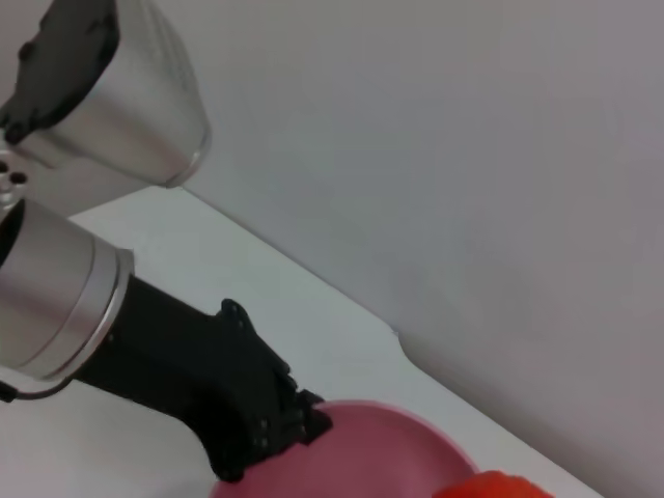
[request] What depth would a depth sensor at the camera report for the point at (648, 356)?
A) 7 inches
B) 16 inches
[reply] B) 16 inches
[request] What depth would a depth sensor at the camera report for the point at (432, 34)?
A) 17 inches
B) 8 inches
[reply] A) 17 inches
[request] What depth would a depth sensor at the camera report for the point at (217, 24)?
A) 33 inches
B) 24 inches
C) 47 inches
D) 66 inches
[reply] B) 24 inches
[request] What depth would a depth sensor at the camera report for the point at (588, 386)?
A) 18 inches
B) 4 inches
C) 7 inches
D) 11 inches
[reply] A) 18 inches
[request] What depth would a depth sensor at the camera report for the point at (160, 434)?
A) 10 inches
B) 5 inches
C) 3 inches
D) 19 inches
[reply] D) 19 inches
[request] What depth would a depth sensor at the camera report for the point at (420, 212)?
A) 13 inches
B) 20 inches
[reply] B) 20 inches
[request] Need depth of the point at (38, 427) from the camera.
A) 11 inches
B) 19 inches
C) 57 inches
D) 33 inches
[reply] B) 19 inches
